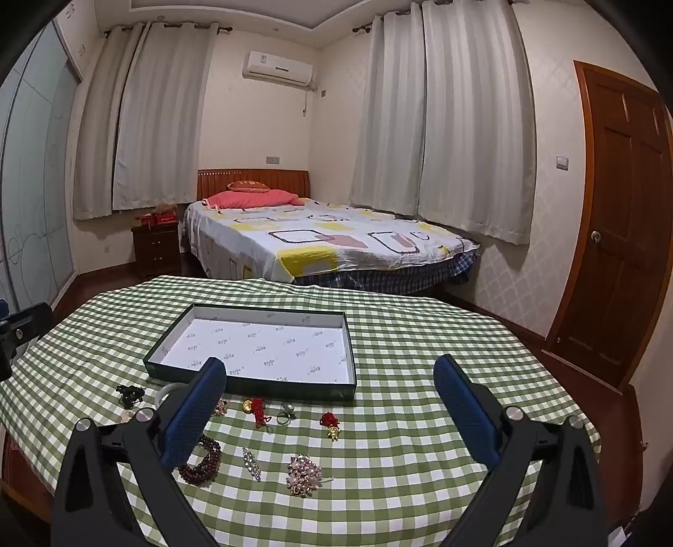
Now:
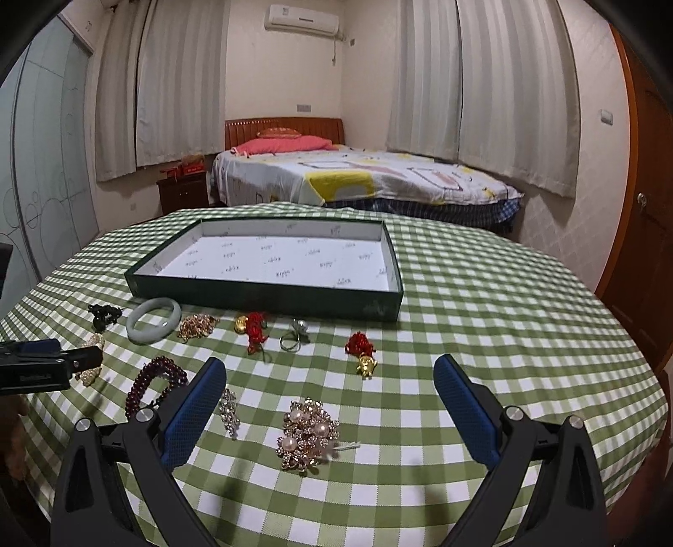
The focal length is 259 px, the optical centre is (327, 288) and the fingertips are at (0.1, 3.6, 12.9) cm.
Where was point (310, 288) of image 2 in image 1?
[292, 383]
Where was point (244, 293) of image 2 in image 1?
[244, 383]
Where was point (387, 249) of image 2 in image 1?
[346, 340]
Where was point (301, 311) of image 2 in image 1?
[287, 395]
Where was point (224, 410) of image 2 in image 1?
[249, 465]
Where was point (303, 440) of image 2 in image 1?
[301, 478]
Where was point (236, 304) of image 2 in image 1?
[239, 390]
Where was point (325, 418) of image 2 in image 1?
[312, 465]
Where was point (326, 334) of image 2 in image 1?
[306, 412]
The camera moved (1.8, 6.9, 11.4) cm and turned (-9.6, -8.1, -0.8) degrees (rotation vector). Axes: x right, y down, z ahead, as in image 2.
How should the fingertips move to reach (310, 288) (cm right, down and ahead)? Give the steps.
In image 1: (292, 383)
Lens distortion: too large to triangulate
Estimated depth ~ 22.9 cm
Right of the camera = (x - centre x) * depth / focal length = (310 - 327) * 22.9 / 259 = -1.5 cm
Down from the camera = (y - centre y) * depth / focal length = (288 - 288) * 22.9 / 259 = 0.0 cm
From the fingertips = (right, down, depth) - fingertips = (-1.5, 0.0, 22.9) - (0.1, 3.6, 12.9) = (-1.6, -3.6, 10.0) cm
Between the fingers? no
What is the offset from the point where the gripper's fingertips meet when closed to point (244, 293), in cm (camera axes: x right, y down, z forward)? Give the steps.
In image 1: (244, 383)
Lens distortion: too large to triangulate
Estimated depth ~ 24.1 cm
Right of the camera ~ -8.1 cm
Down from the camera ~ 0.5 cm
From the fingertips = (right, down, depth) - fingertips = (-8.1, 0.5, 24.1) - (0.1, 3.6, 12.9) = (-8.2, -3.1, 11.2) cm
Between the fingers? no
